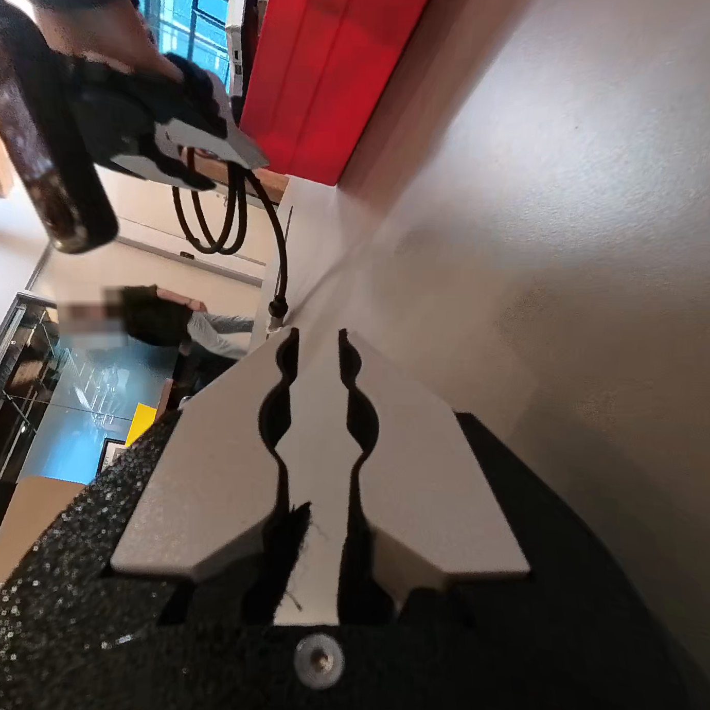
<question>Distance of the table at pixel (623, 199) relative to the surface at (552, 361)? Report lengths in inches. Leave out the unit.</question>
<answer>1.7</answer>
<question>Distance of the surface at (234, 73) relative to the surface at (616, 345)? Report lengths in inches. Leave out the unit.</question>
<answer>18.5</answer>
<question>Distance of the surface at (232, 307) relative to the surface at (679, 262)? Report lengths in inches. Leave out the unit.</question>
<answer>187.0</answer>
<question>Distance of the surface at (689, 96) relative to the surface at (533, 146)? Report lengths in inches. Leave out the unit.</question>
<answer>2.0</answer>
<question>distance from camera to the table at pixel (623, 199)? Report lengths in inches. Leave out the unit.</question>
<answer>4.5</answer>
